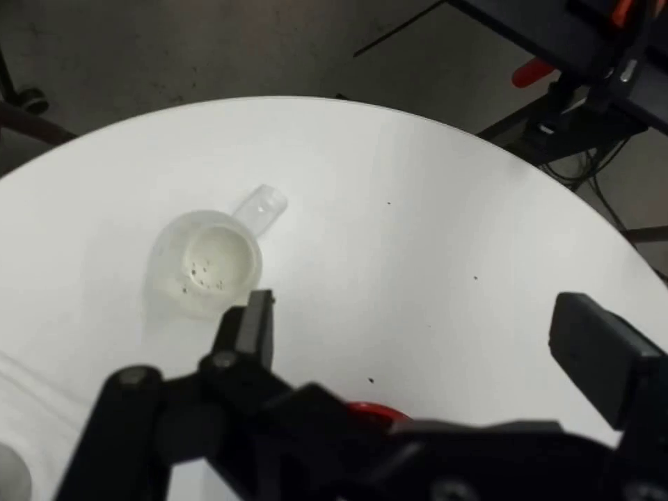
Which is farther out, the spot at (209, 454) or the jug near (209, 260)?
The jug near (209, 260)
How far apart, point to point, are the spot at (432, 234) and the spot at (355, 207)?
7.5 cm
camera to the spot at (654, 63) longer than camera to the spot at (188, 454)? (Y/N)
Y
